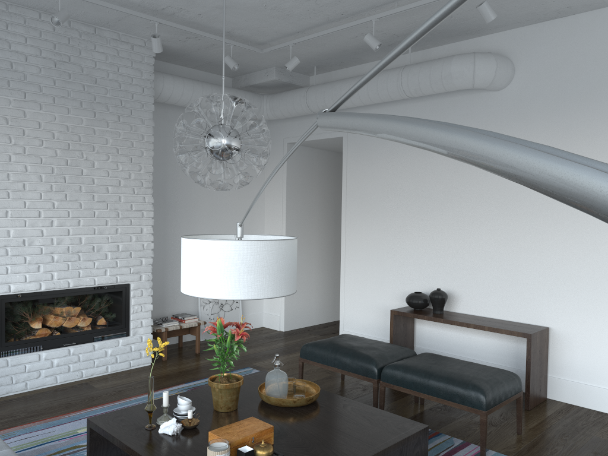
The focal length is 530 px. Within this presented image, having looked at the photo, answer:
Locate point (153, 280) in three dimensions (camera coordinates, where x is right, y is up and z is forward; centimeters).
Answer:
(-169, -59, 593)

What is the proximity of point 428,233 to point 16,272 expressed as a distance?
12.4ft

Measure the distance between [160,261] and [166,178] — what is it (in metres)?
0.95

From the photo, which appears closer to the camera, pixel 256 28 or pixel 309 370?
pixel 256 28

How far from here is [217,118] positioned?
9.19 feet

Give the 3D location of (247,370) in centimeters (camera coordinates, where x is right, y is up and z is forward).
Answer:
(-55, -139, 513)

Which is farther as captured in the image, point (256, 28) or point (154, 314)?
point (154, 314)

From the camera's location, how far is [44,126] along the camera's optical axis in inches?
176

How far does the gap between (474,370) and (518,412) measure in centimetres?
46

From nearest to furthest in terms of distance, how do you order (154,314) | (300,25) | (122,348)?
(300,25)
(122,348)
(154,314)

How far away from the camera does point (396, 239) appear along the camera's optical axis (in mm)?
5592

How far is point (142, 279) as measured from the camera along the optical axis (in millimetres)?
5189

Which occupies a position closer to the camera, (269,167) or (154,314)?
(154,314)

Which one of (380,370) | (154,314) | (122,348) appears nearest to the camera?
(380,370)

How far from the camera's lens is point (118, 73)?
195 inches

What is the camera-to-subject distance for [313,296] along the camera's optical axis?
23.7 feet

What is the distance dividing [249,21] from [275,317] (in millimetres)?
3779

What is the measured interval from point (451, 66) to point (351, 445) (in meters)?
3.40

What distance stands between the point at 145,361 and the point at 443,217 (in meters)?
3.28

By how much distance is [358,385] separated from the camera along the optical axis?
478cm

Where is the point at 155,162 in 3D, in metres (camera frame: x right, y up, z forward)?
(-1.66, 0.73, 5.89)

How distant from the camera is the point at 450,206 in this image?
5.15m

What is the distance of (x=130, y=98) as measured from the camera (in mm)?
5030
